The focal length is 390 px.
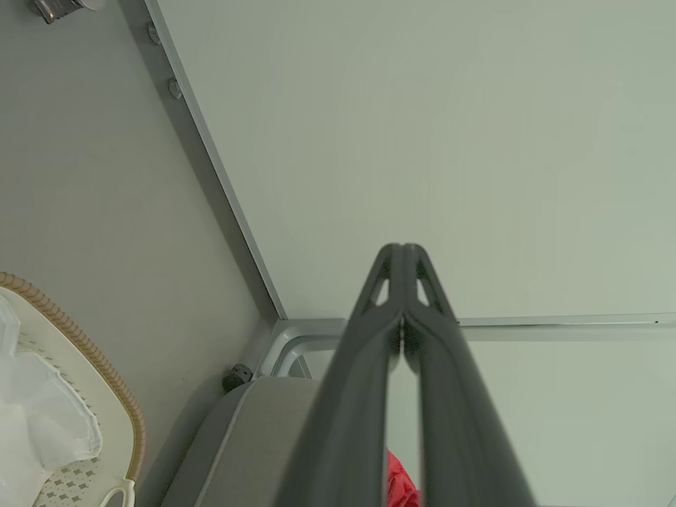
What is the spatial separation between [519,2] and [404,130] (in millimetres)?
242

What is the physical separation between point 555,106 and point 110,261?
27.68 inches

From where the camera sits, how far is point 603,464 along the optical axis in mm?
1052

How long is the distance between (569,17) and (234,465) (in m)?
0.82

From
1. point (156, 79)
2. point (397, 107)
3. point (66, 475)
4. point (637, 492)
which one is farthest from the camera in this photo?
point (637, 492)

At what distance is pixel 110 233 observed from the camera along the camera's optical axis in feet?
2.01

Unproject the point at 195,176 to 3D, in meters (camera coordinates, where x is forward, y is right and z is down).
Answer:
(0.792, -0.277, -0.152)

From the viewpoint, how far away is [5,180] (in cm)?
47.8

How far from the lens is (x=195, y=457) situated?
70.0cm

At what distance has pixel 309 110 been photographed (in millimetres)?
640

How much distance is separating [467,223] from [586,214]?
8.19 inches

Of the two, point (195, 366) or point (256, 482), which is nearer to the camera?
point (256, 482)

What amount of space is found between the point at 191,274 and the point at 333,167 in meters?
0.34

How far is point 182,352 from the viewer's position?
0.75 m

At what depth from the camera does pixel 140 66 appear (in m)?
0.67

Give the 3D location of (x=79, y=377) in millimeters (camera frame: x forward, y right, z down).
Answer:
(433, -264, 127)

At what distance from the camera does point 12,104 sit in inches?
19.07

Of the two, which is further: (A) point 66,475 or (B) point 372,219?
(B) point 372,219

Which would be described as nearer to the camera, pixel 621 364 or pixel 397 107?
pixel 397 107

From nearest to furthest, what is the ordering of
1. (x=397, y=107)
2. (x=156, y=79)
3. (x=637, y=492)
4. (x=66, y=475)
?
(x=66, y=475)
(x=397, y=107)
(x=156, y=79)
(x=637, y=492)

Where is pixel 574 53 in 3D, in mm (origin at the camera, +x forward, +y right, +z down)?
(484, 329, -280)

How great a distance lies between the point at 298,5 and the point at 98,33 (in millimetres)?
301

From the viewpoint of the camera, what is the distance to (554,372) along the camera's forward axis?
86.6 centimetres
